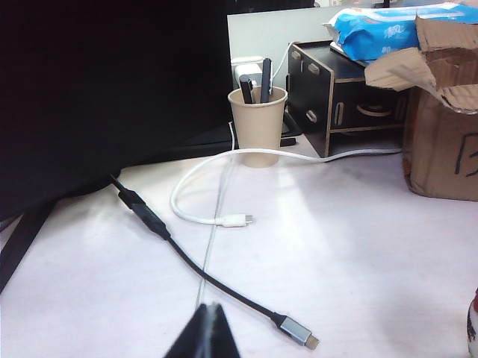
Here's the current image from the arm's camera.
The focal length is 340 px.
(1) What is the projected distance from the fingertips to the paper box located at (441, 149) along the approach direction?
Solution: 10.1 inches
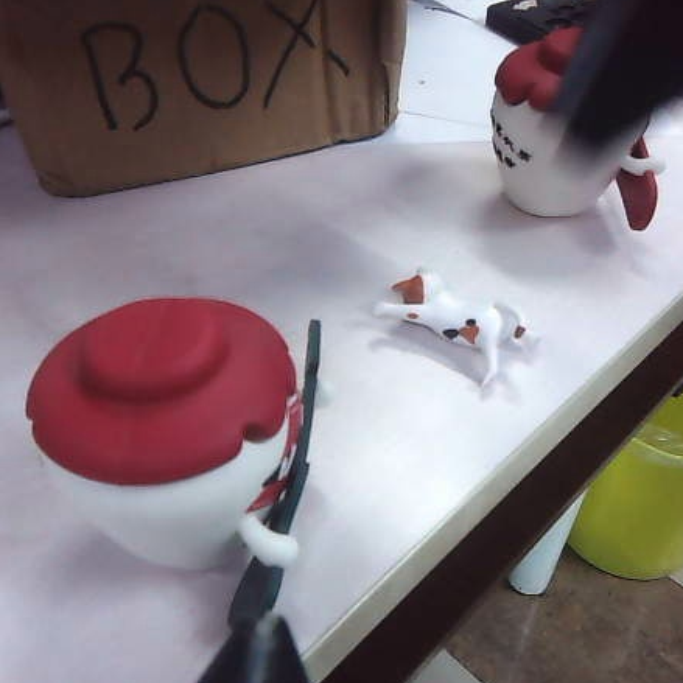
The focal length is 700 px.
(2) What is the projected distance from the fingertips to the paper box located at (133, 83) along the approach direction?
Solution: 11.0 inches
